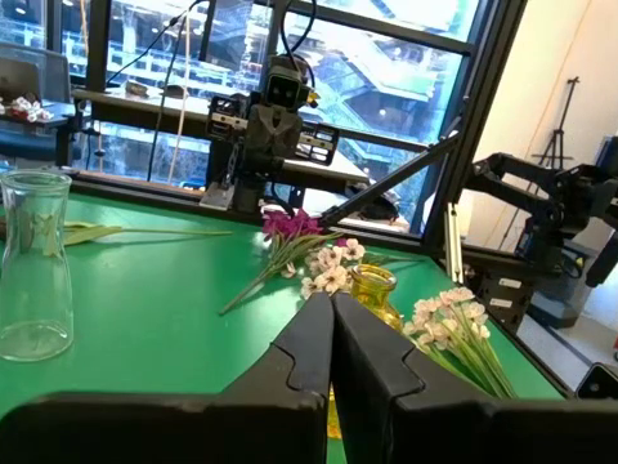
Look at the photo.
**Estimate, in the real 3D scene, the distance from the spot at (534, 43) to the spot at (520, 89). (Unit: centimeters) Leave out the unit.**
33.6

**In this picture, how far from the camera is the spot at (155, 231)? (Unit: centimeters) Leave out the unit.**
65.5

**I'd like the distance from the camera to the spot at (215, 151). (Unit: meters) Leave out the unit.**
1.162

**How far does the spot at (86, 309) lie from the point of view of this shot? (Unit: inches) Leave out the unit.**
16.4

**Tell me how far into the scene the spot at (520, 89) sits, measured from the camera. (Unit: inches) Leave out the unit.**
130.7

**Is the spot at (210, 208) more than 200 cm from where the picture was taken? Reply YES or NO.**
NO

